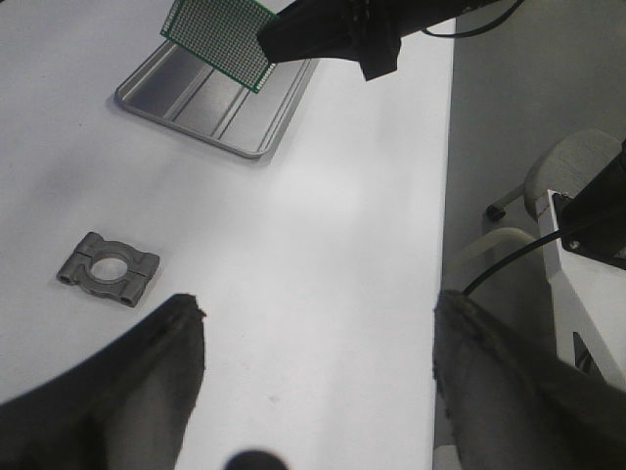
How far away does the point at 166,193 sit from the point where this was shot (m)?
Approx. 0.388 metres
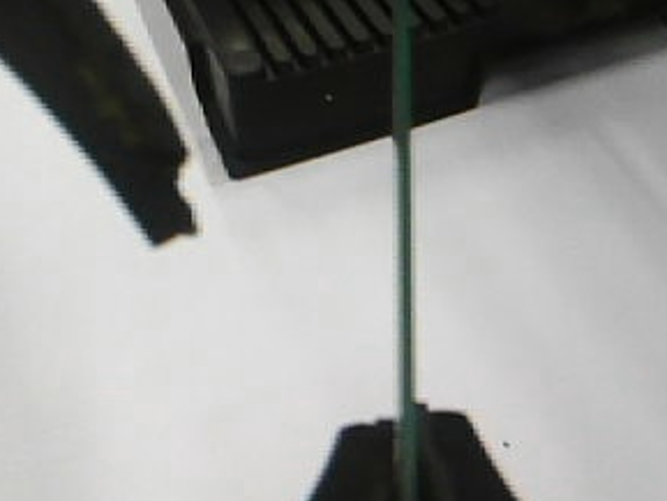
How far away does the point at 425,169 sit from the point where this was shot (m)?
Approx. 0.385 metres
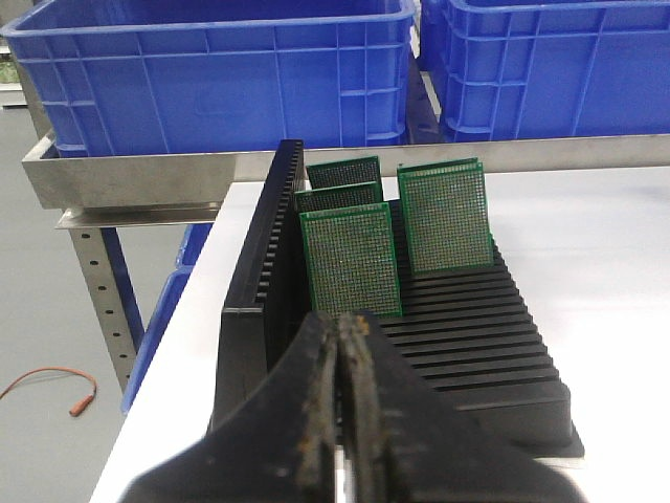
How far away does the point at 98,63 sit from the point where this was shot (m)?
Approx. 0.538 metres
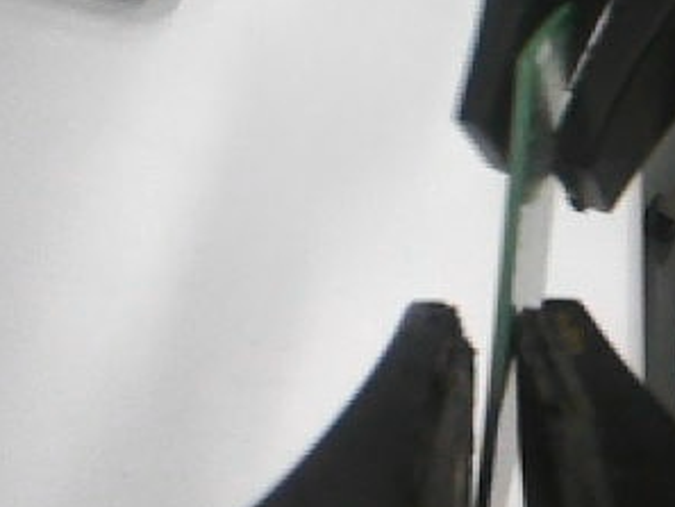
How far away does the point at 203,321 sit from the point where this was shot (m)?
Approx. 0.336 metres
